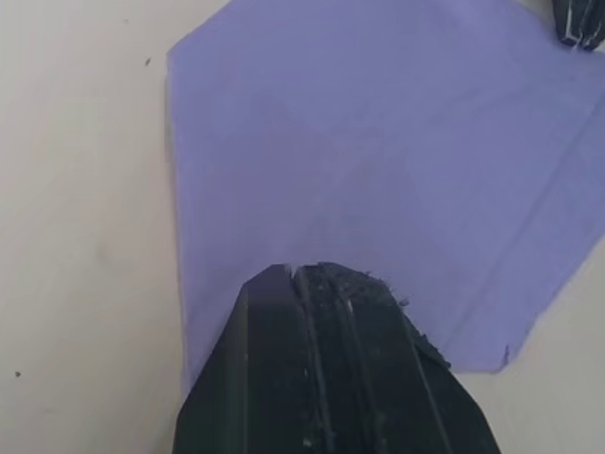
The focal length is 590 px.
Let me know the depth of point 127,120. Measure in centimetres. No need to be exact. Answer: 12 centimetres
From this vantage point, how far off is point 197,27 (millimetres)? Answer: 130 millimetres
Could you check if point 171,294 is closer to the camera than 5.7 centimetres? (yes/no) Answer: no
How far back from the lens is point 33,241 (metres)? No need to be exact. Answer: 0.11 metres
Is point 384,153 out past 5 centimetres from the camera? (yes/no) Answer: yes
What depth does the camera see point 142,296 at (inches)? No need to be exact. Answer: 4 inches
